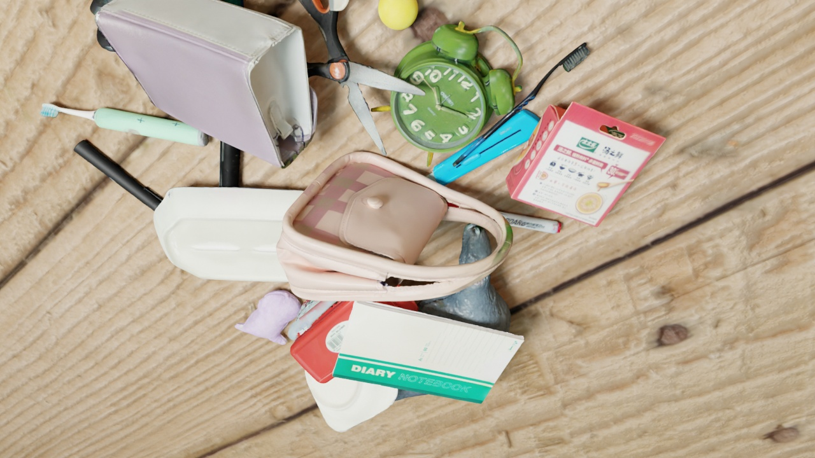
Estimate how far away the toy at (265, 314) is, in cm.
87.7
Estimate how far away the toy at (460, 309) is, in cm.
78.3
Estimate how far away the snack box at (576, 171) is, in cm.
63.1
